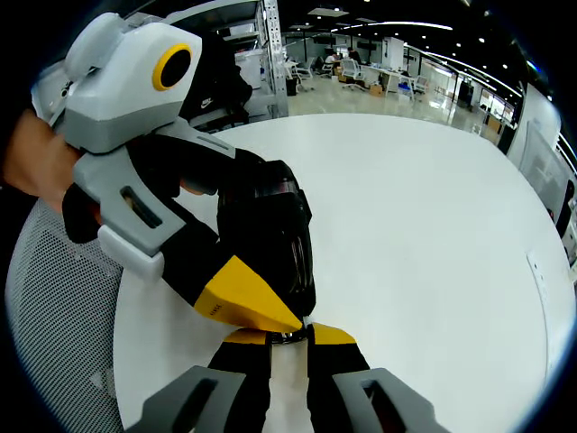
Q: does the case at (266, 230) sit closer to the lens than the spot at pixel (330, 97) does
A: yes
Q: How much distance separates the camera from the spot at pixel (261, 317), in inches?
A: About 3.2 inches from the camera.
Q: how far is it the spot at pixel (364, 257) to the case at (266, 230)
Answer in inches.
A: roughly 4.0 inches
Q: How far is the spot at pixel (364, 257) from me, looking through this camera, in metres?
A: The depth is 0.158 metres.
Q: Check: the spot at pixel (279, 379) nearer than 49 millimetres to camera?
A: no
